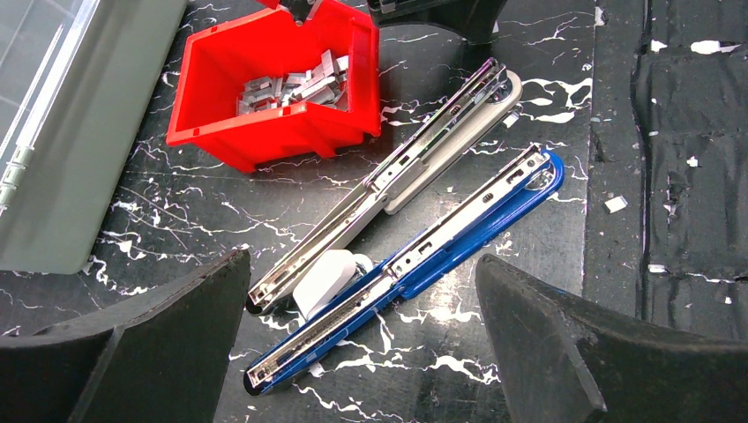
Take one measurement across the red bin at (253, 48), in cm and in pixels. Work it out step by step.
Physical size ≈ 18.5 cm
Edges: (174, 103), (378, 72)
Size in pixels = √((378 - 174)² + (103 - 72)²) = 206 px
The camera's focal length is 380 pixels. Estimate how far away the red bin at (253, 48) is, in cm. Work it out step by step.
Distance = focal length · physical size / size in pixels = 380 · 18.5 / 206 = 34.1 cm
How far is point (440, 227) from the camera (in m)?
0.272
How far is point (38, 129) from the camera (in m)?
0.359
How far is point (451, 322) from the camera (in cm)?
27.5
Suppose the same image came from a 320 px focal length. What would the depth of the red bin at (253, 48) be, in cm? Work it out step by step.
Distance = focal length · physical size / size in pixels = 320 · 18.5 / 206 = 28.7 cm
